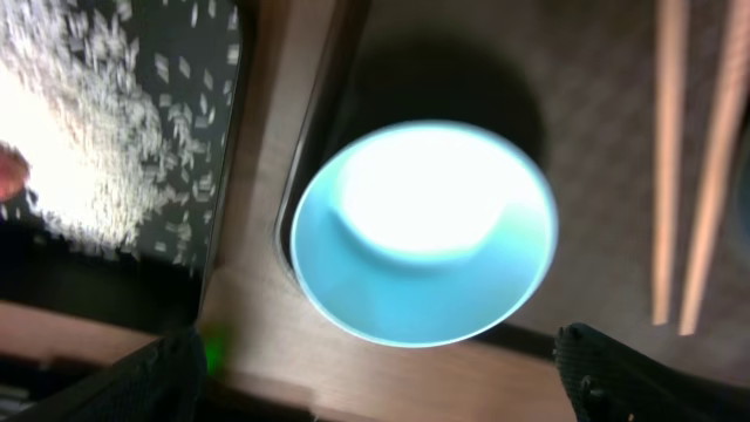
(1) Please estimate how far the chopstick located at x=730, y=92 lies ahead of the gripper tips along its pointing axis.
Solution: In the gripper's forward direction, the gap from the tips to the chopstick located at x=730, y=92 measures 4.8 in.
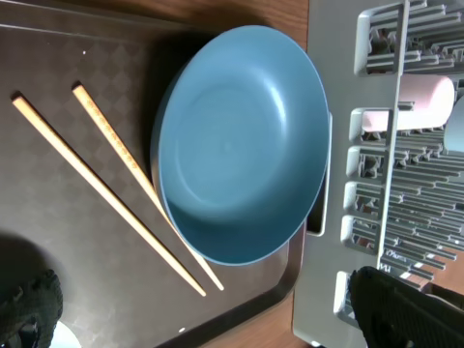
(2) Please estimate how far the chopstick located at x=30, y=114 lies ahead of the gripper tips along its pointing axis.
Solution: In the gripper's forward direction, the gap from the tips to the chopstick located at x=30, y=114 measures 5.0 in.
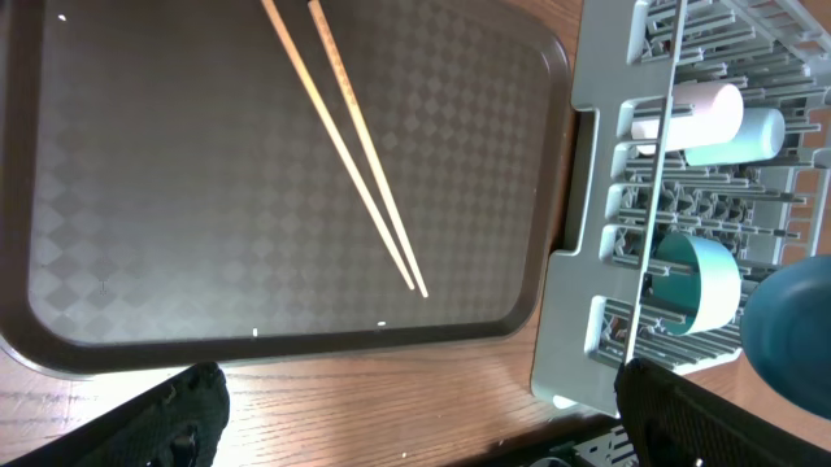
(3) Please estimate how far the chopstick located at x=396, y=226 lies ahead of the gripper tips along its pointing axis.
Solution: In the gripper's forward direction, the gap from the tips to the chopstick located at x=396, y=226 measures 9.5 in.
